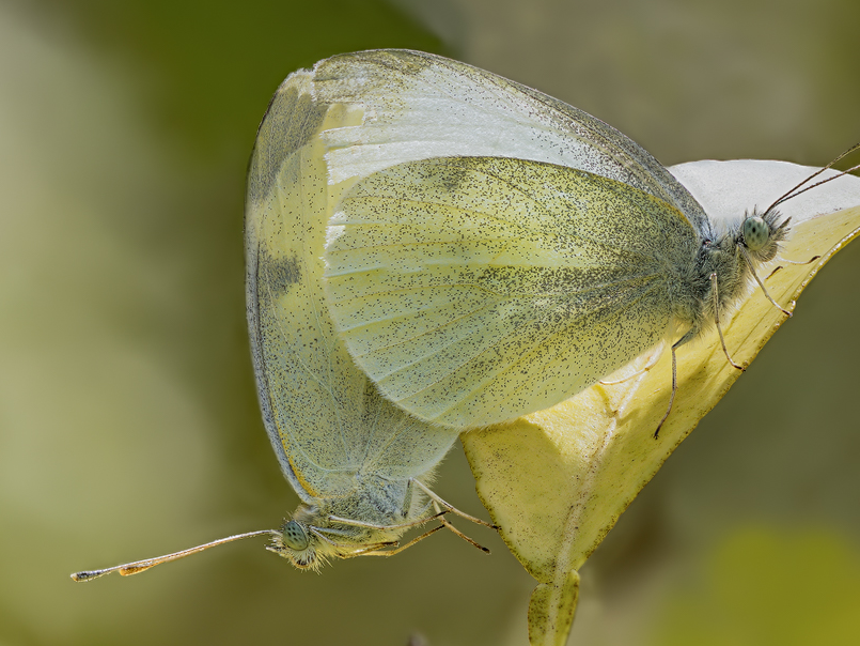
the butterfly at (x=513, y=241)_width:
2.8 cm
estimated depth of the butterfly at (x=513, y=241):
7.1 cm
